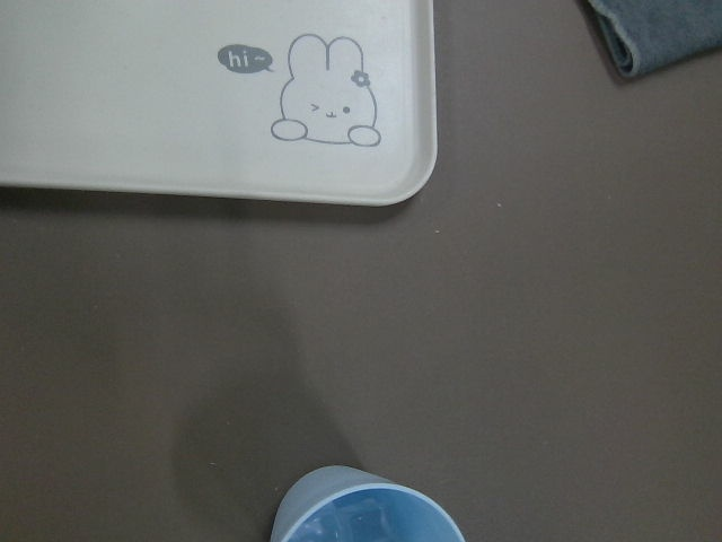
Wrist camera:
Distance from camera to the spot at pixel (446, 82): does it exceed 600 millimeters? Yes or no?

no

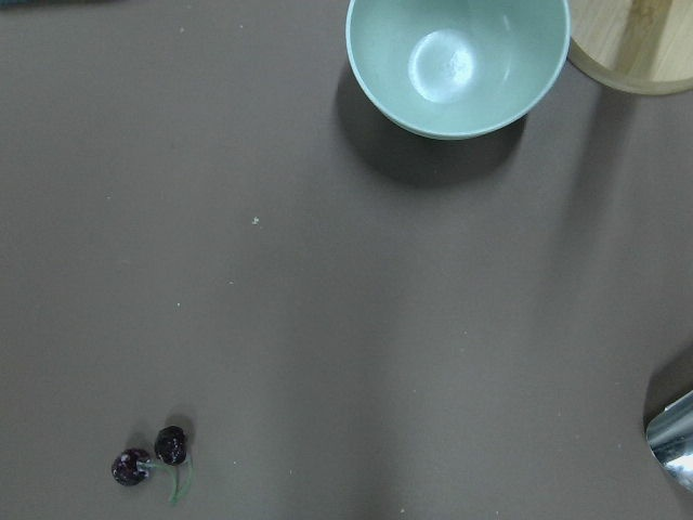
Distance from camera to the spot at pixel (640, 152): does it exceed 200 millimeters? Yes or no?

yes

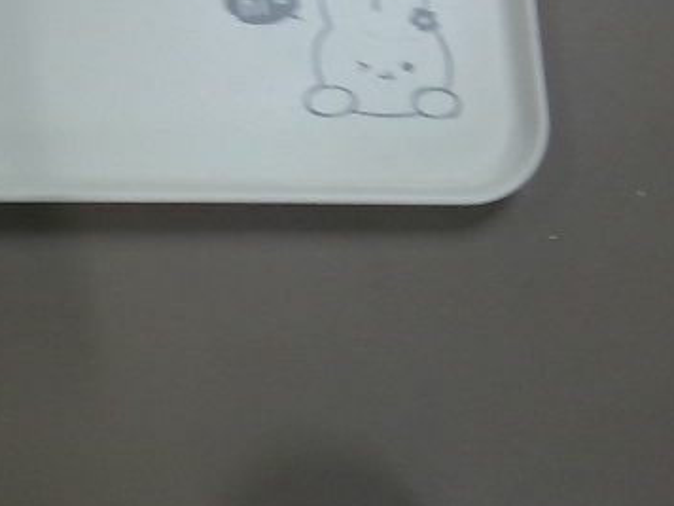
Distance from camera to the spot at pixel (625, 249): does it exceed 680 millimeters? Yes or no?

no

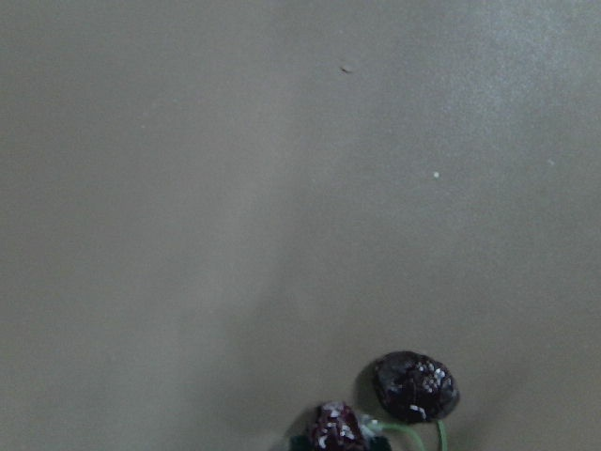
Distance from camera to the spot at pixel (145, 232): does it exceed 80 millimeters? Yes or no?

yes

